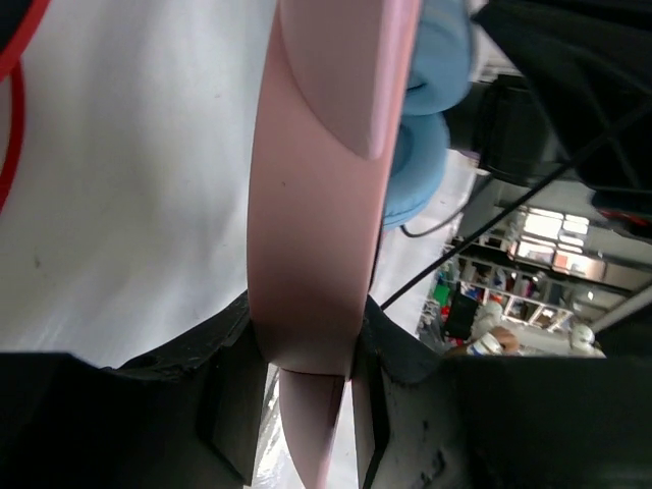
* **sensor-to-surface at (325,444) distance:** 11.4 cm
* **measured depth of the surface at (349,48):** 7.0 cm
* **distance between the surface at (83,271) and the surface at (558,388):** 14.2 cm
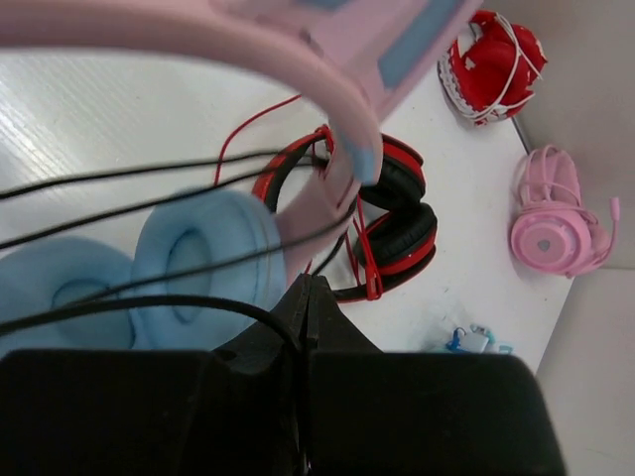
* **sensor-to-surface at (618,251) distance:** 70.9 cm
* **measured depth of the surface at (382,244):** 36.0 cm
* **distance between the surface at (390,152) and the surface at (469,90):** 21.4 cm
